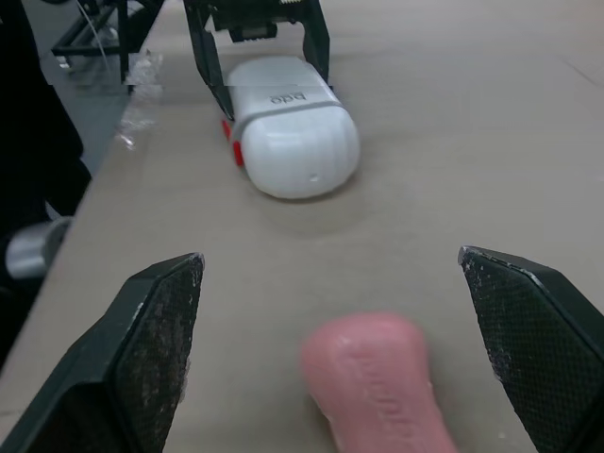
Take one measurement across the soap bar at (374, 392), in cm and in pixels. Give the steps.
Real size ~ 4.2 cm
Edge pixels: (320, 408), (429, 376)
Size in the image = sqrt((429 - 320)**2 + (408 - 376)**2) = 114 px
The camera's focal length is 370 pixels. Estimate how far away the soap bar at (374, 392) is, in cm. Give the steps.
Depth = focal length * real size / size in the image = 370 * 4.2 / 114 = 13.6 cm
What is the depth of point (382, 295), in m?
0.18
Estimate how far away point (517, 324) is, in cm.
7.5
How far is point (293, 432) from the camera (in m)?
0.13
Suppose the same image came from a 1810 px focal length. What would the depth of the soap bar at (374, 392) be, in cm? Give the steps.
Depth = focal length * real size / size in the image = 1810 * 4.2 / 114 = 66.7 cm
